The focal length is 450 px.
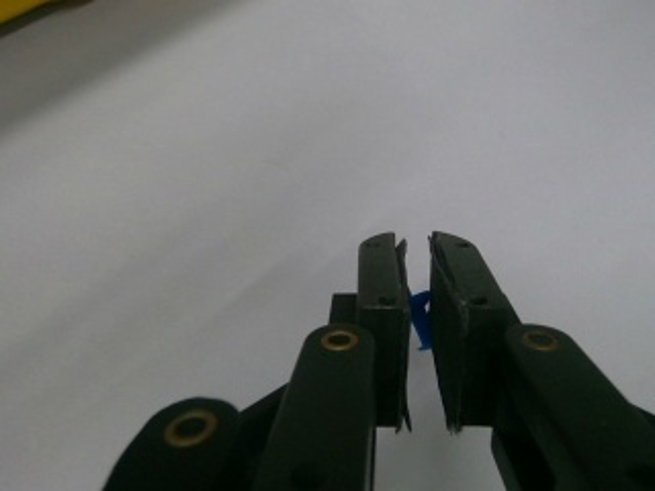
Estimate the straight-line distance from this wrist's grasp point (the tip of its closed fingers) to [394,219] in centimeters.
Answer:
3.7

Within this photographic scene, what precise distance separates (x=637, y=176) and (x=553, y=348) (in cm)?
11.3

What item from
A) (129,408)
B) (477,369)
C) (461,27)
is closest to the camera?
(477,369)

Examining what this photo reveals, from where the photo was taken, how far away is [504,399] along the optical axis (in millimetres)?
72

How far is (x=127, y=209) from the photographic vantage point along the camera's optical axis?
6.16 inches

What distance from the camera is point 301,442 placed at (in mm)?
52

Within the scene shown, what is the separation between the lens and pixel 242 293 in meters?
0.140

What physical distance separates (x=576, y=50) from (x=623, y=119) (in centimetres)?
3.8

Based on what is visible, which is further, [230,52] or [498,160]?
[230,52]

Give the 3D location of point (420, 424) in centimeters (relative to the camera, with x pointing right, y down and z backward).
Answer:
(2.5, 4.9, -11.8)

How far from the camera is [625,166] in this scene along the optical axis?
0.479 feet

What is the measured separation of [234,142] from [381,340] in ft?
0.365

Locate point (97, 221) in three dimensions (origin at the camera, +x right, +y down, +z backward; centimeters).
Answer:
(-7.6, -0.8, -15.5)

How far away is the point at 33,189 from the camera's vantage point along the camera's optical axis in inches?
6.43

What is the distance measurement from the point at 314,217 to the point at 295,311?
1.28 inches

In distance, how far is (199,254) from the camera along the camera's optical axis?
14.7cm

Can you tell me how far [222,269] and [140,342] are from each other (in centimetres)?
3.1

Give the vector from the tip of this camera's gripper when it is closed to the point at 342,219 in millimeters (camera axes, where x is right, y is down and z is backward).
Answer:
(-15, -16, -35)

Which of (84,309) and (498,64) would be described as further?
(498,64)

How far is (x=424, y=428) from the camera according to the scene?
118 mm

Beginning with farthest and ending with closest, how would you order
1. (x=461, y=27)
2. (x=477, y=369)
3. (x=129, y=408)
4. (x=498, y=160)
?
(x=461, y=27), (x=498, y=160), (x=129, y=408), (x=477, y=369)

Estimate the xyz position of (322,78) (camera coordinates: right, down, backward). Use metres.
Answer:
(-0.002, -0.065, -0.175)

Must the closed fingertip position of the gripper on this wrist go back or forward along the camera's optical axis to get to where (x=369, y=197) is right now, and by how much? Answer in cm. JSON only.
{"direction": "forward", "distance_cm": 3.8}

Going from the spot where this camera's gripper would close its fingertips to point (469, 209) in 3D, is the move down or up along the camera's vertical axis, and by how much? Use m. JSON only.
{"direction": "up", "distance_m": 0.019}

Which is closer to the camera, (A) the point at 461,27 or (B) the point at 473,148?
(B) the point at 473,148

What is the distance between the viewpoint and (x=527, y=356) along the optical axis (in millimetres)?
65
